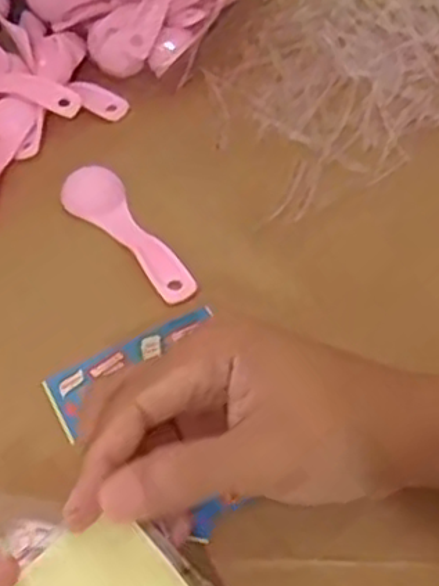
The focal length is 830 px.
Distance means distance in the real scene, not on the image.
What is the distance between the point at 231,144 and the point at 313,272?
0.346ft

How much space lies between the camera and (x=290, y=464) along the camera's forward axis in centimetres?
29.3

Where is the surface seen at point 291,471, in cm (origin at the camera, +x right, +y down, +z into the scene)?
(2.6, 6.3, 29.3)

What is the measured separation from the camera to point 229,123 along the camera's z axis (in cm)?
52.4

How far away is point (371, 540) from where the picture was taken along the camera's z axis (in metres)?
0.36

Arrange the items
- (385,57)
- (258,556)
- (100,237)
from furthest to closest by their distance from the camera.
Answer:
(385,57) > (100,237) > (258,556)

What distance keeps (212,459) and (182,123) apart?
0.29 meters

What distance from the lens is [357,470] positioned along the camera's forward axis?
0.30 metres

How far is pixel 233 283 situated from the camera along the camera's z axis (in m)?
0.45

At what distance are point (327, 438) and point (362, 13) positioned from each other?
0.38 m

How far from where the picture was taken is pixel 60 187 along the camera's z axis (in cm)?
49.5

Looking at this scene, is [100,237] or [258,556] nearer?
[258,556]

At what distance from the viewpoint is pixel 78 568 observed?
0.982 feet

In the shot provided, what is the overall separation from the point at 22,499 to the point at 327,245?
0.21 m

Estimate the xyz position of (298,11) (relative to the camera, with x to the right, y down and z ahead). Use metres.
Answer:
(0.057, -0.201, 0.593)

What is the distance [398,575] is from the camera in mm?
354

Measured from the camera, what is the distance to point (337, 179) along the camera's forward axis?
1.627 ft

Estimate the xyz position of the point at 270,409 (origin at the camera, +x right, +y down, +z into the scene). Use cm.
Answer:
(1.8, 4.1, 29.7)

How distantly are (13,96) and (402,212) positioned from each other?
0.26 meters

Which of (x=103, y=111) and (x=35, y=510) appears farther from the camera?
(x=103, y=111)

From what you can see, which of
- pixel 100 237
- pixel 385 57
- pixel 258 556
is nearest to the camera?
pixel 258 556

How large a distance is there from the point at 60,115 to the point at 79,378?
19.7cm
